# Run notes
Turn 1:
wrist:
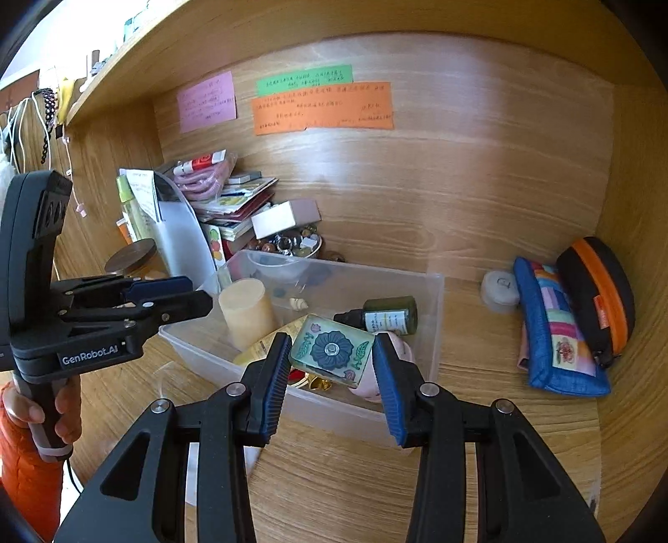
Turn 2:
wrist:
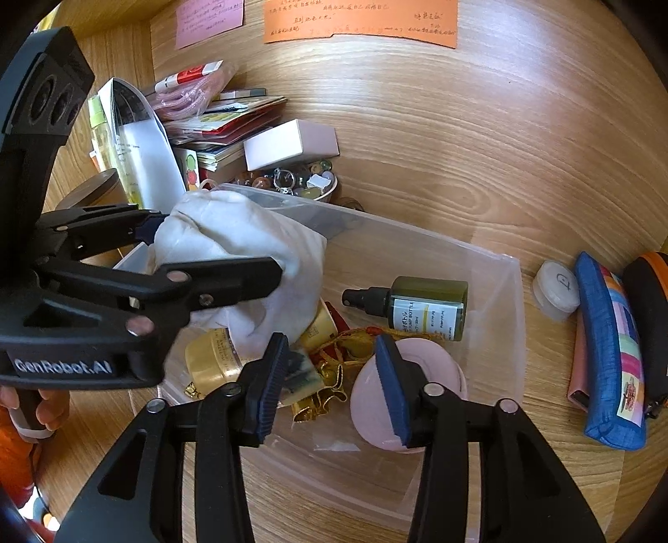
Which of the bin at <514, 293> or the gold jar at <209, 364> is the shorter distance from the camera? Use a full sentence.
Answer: Measured from the camera, the closer of the bin at <514, 293> and the gold jar at <209, 364> is the bin.
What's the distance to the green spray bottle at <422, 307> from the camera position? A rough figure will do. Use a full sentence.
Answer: In camera coordinates, the green spray bottle at <422, 307> has a depth of 15 cm.
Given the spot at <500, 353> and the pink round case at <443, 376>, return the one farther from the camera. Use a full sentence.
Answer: As for the spot at <500, 353> and the pink round case at <443, 376>, the farther away is the spot at <500, 353>.
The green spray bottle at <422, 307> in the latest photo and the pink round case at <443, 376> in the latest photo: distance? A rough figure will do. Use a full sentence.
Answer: The pink round case at <443, 376> in the latest photo lies at a distance from the green spray bottle at <422, 307> in the latest photo of about 6 cm.
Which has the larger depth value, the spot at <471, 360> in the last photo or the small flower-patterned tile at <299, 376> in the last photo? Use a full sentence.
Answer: Between the spot at <471, 360> in the last photo and the small flower-patterned tile at <299, 376> in the last photo, the greater distance from the camera belongs to the spot at <471, 360> in the last photo.
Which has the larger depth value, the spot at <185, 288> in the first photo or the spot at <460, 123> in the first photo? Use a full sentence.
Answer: Of the spot at <185, 288> in the first photo and the spot at <460, 123> in the first photo, the one sitting further away is the spot at <460, 123> in the first photo.
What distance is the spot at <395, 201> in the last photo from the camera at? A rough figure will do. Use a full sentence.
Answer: Along the camera's viewing axis, the spot at <395, 201> in the last photo is 27 cm out.
